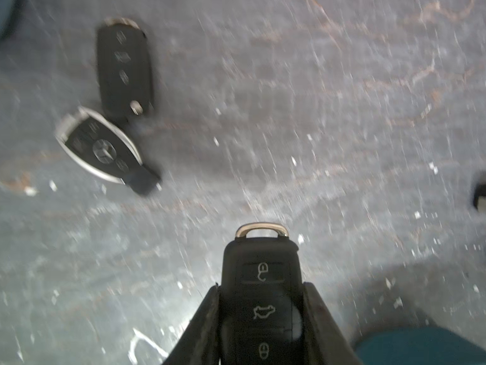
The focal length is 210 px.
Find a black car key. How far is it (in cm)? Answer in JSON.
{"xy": [261, 286], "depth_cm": 8.2}
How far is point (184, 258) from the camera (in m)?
0.18
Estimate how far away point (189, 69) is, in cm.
17.7
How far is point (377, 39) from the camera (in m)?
0.22
